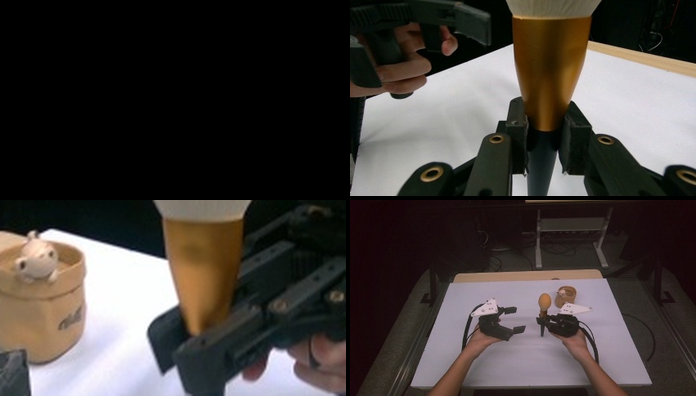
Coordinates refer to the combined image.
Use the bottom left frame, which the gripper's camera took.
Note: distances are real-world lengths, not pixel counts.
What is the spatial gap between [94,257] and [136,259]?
5.4cm

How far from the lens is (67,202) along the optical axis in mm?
1415

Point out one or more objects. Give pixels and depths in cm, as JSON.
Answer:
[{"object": "pouch", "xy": [36, 307], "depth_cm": 32.3}, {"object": "brush", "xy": [203, 278], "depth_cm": 16.1}]

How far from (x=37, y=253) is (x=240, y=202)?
7.48 inches

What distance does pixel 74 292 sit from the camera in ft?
1.134

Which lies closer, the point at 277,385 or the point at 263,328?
the point at 263,328

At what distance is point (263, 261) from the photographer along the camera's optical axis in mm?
209

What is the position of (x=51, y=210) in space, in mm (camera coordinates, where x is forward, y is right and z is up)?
(1488, -419, 297)

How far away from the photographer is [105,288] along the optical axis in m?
0.472

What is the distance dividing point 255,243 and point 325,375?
85 mm

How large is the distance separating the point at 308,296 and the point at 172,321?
0.185 ft

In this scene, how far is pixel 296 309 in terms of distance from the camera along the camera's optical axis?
16.8 centimetres

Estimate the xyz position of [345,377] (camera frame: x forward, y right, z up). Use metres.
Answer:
(0.234, 0.096, -0.045)

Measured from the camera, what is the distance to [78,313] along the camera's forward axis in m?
0.361

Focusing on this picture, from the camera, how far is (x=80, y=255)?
0.362m

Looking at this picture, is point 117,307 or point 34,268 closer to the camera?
point 34,268

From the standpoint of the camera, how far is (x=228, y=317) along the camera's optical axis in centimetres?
17.0

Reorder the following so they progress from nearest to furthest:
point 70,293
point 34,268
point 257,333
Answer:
1. point 257,333
2. point 34,268
3. point 70,293
